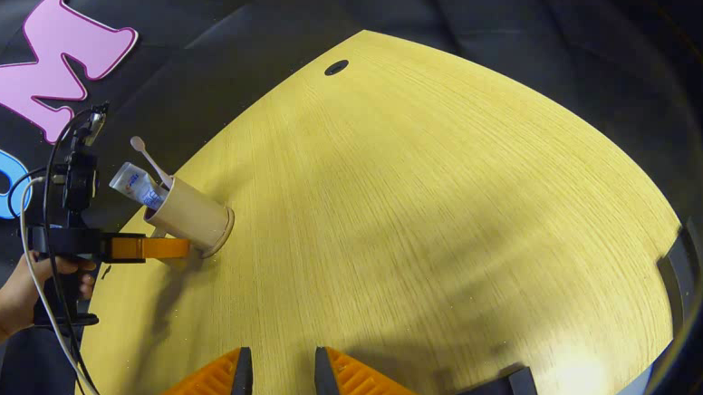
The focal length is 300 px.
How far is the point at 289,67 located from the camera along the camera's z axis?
23.84 inches

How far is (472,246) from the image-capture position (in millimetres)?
188

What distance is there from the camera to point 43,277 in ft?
0.51

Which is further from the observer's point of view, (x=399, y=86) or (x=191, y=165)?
(x=191, y=165)

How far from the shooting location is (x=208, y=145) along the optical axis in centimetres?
64.4

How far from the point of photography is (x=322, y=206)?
29.5 centimetres

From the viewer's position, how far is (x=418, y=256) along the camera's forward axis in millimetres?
206

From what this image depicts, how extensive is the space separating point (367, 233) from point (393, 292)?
0.212 ft

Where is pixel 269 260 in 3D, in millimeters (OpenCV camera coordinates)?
(-83, 73, 284)

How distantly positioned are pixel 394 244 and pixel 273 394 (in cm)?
16.8

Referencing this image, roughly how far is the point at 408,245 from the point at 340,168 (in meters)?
0.14

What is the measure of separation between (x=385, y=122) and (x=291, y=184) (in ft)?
0.46

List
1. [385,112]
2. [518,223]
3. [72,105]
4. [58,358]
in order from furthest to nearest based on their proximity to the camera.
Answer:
[58,358] → [72,105] → [385,112] → [518,223]

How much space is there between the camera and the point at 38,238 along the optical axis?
0.16m

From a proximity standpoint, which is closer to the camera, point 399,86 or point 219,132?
point 399,86

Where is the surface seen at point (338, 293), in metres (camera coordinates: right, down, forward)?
(-0.008, 0.085, 0.219)

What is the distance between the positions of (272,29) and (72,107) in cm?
48.8

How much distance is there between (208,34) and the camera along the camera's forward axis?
1.526 feet

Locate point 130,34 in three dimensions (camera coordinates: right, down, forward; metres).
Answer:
(-0.395, -0.396, 0.372)

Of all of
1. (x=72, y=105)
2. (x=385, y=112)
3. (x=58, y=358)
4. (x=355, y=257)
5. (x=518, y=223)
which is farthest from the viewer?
(x=58, y=358)

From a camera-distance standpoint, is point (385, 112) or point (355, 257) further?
point (385, 112)

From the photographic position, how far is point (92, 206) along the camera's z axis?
60.7 cm

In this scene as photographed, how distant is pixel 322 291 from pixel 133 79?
1.992 feet
